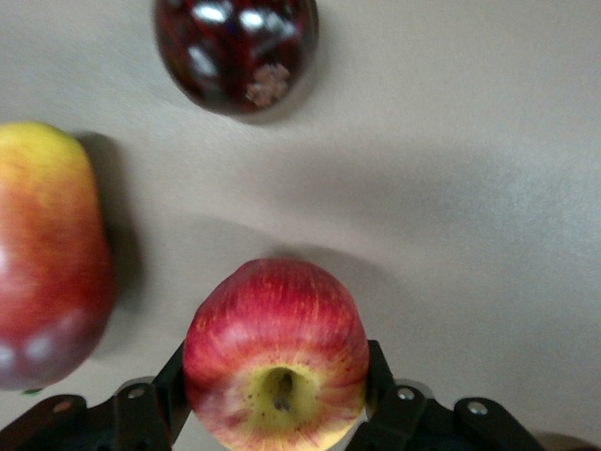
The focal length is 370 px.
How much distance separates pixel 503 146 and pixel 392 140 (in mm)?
53

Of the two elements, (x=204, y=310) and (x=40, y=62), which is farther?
(x=40, y=62)

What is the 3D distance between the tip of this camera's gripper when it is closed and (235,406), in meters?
0.05

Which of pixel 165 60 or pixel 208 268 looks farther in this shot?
pixel 208 268

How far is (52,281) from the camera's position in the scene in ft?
0.47

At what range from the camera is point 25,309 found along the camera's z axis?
0.14m

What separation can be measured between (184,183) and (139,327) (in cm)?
8.6

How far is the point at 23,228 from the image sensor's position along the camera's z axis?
0.14m

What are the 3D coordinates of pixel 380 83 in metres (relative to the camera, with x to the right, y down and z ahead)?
(0.036, -0.068, 0.168)

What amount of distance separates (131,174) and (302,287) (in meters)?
0.11

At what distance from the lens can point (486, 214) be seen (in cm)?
17.8

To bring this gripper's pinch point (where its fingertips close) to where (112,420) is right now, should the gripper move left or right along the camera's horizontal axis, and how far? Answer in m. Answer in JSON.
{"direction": "left", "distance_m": 0.045}

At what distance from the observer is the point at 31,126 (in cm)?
14.8

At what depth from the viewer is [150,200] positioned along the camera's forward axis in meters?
0.18

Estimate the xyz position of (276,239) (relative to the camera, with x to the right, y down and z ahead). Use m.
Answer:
(-0.014, 0.005, 0.186)

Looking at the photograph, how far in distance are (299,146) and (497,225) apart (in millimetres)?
105

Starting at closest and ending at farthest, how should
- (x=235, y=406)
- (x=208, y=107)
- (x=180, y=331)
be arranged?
(x=235, y=406), (x=208, y=107), (x=180, y=331)

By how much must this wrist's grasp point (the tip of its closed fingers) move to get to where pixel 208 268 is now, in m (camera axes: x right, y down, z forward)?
(-0.039, -0.042, 0.027)

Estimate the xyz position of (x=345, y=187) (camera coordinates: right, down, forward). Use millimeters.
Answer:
(20, -21, 179)

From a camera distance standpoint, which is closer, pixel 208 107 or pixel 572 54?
pixel 208 107

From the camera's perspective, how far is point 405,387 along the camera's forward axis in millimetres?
115

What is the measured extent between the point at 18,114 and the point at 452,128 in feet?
0.69

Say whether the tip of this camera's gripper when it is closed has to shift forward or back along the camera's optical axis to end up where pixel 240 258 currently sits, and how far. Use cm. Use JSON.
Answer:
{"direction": "forward", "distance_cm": 2.5}

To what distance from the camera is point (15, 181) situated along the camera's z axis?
5.43 inches

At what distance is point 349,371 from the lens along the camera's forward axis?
4.73 inches

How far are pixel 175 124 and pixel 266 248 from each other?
0.07 meters

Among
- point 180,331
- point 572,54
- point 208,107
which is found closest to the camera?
point 208,107
